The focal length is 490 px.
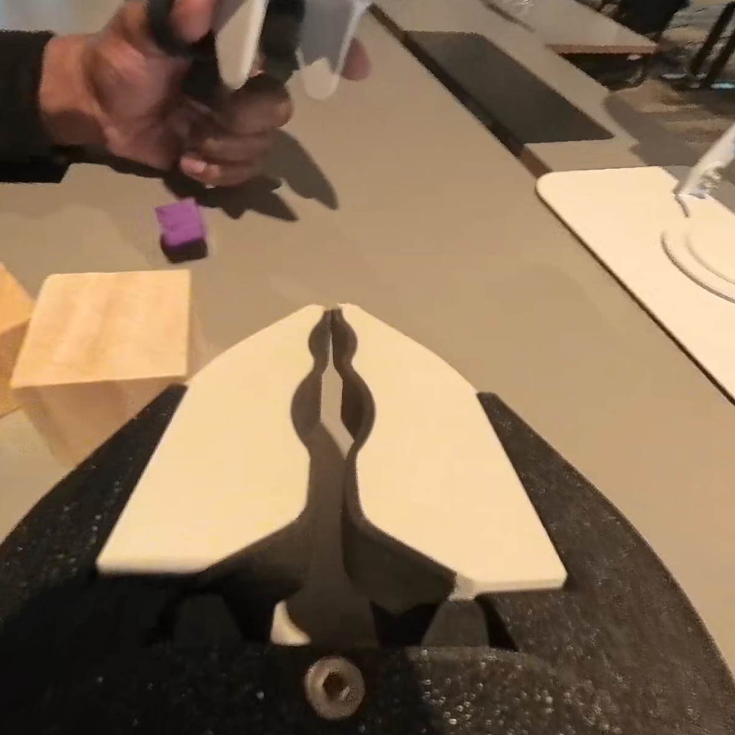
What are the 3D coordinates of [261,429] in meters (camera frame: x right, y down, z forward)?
(-0.018, 0.010, 0.083)

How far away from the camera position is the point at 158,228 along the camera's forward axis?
26.7cm

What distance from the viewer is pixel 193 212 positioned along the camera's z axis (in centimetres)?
24.9

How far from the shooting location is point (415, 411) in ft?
0.29

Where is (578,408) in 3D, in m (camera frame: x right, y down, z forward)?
(0.095, 0.018, 0.232)

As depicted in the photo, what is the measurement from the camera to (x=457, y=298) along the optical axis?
267 millimetres

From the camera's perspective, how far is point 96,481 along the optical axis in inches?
2.85

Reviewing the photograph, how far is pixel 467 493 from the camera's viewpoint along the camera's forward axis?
75 millimetres

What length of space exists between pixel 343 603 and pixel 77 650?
12.2 cm

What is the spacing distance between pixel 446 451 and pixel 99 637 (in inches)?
2.09

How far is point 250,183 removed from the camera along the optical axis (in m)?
0.31

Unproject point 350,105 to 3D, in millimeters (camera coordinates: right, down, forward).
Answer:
(-14, -218, 399)

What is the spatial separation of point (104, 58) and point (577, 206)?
0.30 metres

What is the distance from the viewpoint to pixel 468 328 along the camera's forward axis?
25.4cm

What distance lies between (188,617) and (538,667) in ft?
0.12

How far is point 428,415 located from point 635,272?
0.27 metres

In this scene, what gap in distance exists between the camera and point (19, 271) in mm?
231
